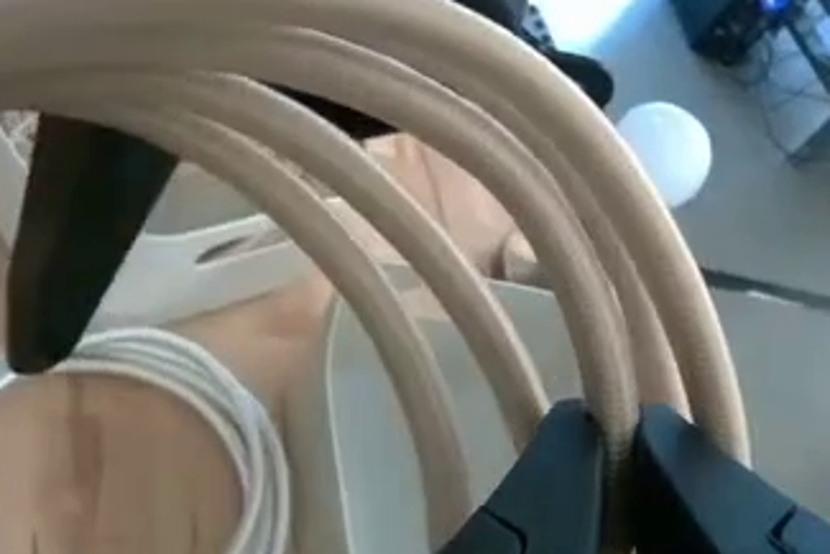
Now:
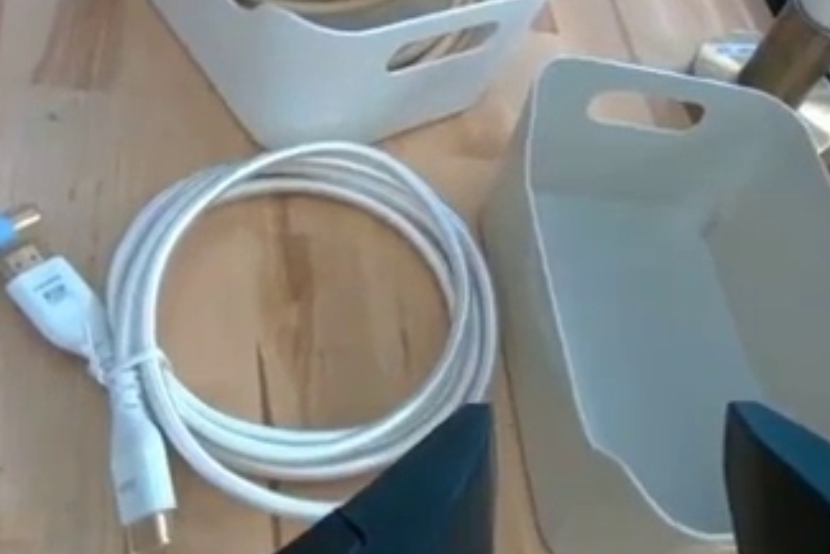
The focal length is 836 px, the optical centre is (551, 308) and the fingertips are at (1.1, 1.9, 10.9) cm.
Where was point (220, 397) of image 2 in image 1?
out of view
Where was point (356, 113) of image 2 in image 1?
[160, 300]
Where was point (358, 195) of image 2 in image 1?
[157, 377]
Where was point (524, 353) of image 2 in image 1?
[315, 536]
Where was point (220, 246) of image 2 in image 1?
[2, 430]
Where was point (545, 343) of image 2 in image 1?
[333, 535]
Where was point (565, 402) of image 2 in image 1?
out of view
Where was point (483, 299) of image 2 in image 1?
[278, 484]
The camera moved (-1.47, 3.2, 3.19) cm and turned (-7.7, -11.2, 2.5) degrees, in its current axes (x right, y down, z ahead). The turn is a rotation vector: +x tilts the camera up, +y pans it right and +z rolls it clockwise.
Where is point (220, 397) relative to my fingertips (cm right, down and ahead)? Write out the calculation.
In image 1: out of view, so can't triangulate
Depth by eye ≈ 28.5 cm
Right of the camera = (x - centre x) * depth / focal length = (220 - 551) * 28.5 / 836 = -11.3 cm
Down from the camera = (y - centre y) * depth / focal length = (397 - 308) * 28.5 / 836 = 3.0 cm
Offset = (right, down, depth) - fingertips = (-11.3, 3.0, 28.5) - (1.1, 1.9, 10.9) = (-12.4, 1.1, 17.6) cm
Between the fingers? no
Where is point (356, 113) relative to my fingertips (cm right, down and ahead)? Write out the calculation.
In image 1: (160, 300)
Lens distortion: small
Corrected for the turn = (160, 300) rotated by (7.7, 11.2, -2.5) degrees = (340, 204)
Shift in y = 204 - 113 = 91 px
Pixels from centre = 204 - 308 = -104 px
Depth = (focal length * move down - pixels from centre * move ahead) / shift = (836 * 3.2 - (-104) * 3.19) / 91 = (2675.2 - (-331.76)) / 91 = 3006.96 / 91 = 33.0 cm
Right of the camera = (x - centre x) * depth / focal length = (356 - 551) * 33.0 / 836 = -7.7 cm
Down from the camera = (y - centre y) * depth / focal length = (113 - 308) * 33.0 / 836 = -7.7 cm
Offset = (right, down, depth) - fingertips = (-7.7, -7.7, 33.0) - (1.1, 1.9, 10.9) = (-8.8, -9.6, 22.1) cm
Between the fingers? no
